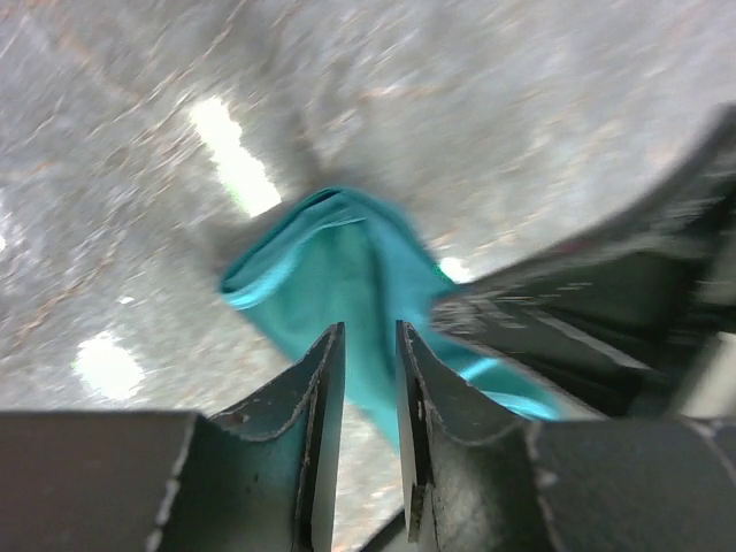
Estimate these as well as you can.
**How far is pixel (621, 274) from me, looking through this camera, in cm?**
13.8 cm

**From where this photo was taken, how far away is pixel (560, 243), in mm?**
160 mm

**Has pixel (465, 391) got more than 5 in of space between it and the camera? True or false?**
false

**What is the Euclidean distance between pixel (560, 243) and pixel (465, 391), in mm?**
91 mm

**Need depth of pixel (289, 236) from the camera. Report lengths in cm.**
19.6 cm

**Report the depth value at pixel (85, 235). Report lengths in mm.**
158 mm

